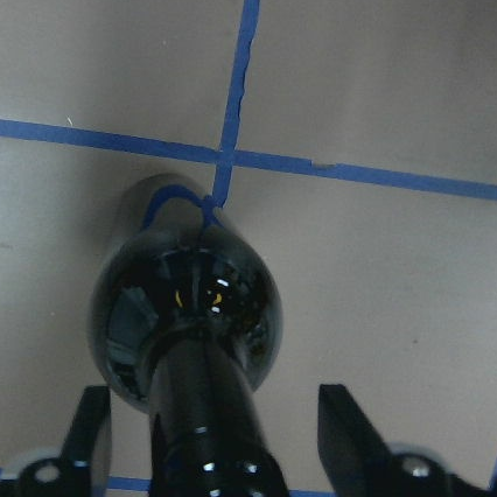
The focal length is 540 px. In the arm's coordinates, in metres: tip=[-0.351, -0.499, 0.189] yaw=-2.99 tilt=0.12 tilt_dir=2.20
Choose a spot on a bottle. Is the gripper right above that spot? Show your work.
Bottle: pixel (187, 319)
Going straight down, the gripper lands at: (173, 244)
Gap right in the picture: about -0.006 m (measured in the arm's xy plane; from this camera angle, the point appears right of the landing spot)
Gap up in the picture: about 0.025 m (measured in the arm's xy plane; from this camera angle, the point appears below the landing spot)
Picture right, in the arm's axes = (cos(yaw), sin(yaw)) = (cos(-2.99), sin(-2.99)) = (-0.989, -0.151)
Picture up, in the arm's axes = (-sin(yaw), cos(yaw)) = (0.151, -0.989)
Move = gap right * picture right + gap up * picture up = -0.006 * (-0.989, -0.151) + 0.025 * (0.151, -0.989) = (0.010, -0.024) m
New position = tip + move = (-0.351, -0.499) + (0.010, -0.024) = (-0.341, -0.523) m
Distance to move = sqrt(0.010^2 + (-0.024)^2) = 0.026 m
Lined up (within 0.02 m)? 0.026 >= 0.02, so no
